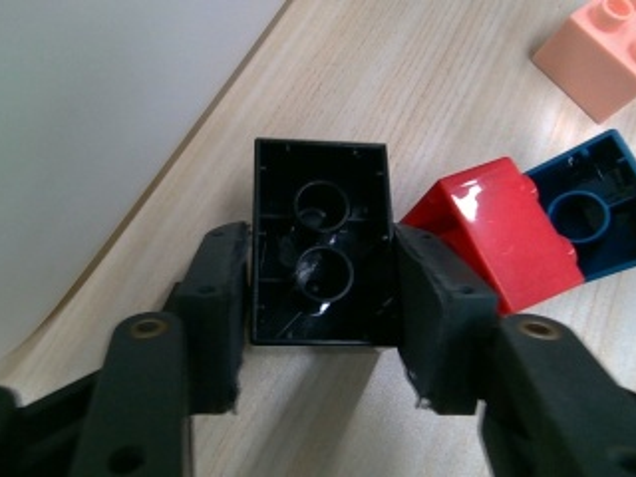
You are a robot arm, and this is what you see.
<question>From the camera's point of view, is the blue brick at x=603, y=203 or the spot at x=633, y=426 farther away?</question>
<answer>blue brick at x=603, y=203</answer>
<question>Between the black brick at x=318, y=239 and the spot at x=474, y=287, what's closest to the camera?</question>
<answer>spot at x=474, y=287</answer>
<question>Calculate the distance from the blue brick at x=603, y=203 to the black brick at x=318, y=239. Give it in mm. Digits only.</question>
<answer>70</answer>
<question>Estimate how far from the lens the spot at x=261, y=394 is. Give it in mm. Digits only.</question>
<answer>104</answer>
